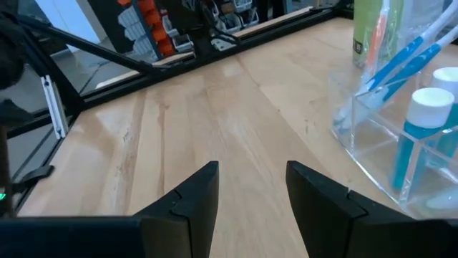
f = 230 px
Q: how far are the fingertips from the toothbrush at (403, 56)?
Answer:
about 19.9 cm
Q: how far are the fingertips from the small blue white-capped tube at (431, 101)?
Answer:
about 14.0 cm
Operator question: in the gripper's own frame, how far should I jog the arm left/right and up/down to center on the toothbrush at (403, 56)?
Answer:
14.8 cm right, then 4.5 cm up
